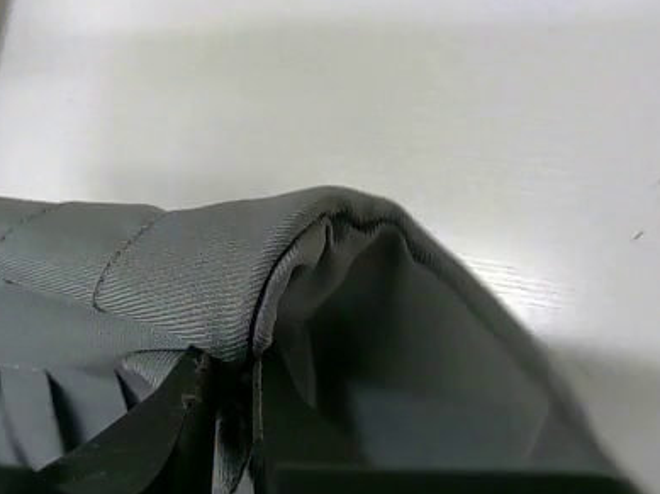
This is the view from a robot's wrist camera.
Q1. Check which of pixel (178,459) and pixel (557,78) is farther from the camera.
A1. pixel (557,78)

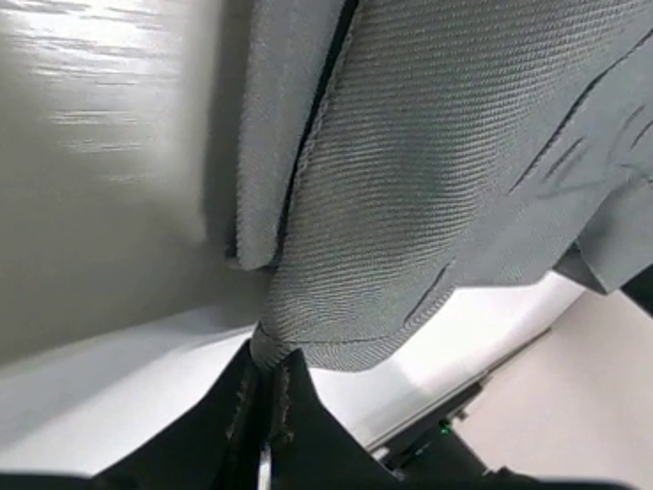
Q2. Check which of pixel (423,174) and pixel (476,363) is farther from the camera.
A2. pixel (476,363)

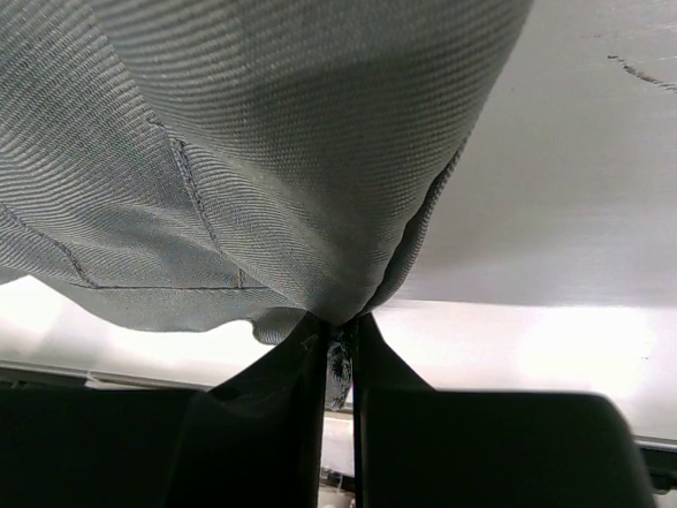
Q3. Check which of pixel (556,290) and pixel (157,181) is farther from the camera.
A3. pixel (556,290)

